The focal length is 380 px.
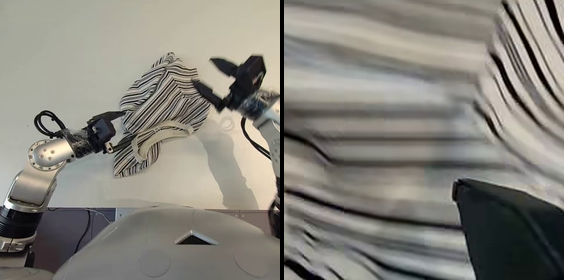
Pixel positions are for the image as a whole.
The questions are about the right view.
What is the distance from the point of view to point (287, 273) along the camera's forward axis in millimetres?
120

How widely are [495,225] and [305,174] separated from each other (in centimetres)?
8.6

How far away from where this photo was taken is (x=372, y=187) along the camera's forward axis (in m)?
0.149

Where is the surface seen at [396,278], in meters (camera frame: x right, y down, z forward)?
(-0.009, 0.048, 0.131)

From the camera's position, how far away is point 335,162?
0.489 feet

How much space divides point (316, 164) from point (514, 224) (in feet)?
0.303

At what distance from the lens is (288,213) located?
0.435 feet

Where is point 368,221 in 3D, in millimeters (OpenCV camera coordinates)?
(-20, 31, 141)

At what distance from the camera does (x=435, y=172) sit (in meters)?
0.162

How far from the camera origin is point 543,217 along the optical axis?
74mm

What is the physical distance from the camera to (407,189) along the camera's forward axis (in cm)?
15.4

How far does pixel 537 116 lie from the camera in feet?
0.706
